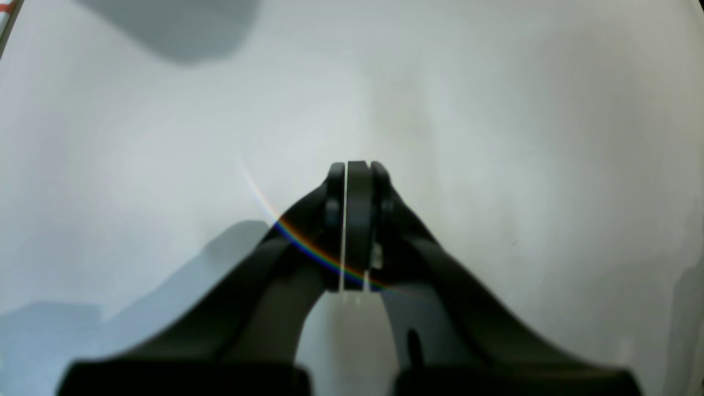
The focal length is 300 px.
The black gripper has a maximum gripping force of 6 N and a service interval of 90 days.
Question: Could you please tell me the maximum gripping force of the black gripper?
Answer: The maximum gripping force of the black gripper is 6 N.

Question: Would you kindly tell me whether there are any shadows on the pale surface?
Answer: Yes, there are shadows on the pale surface.

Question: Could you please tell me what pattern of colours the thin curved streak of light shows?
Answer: Rainbow-coloured bands

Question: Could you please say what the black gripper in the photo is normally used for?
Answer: It is normally used for grasping and holding objects.

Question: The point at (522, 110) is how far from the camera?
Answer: 292 millimetres

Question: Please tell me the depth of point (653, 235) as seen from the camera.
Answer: 331 millimetres

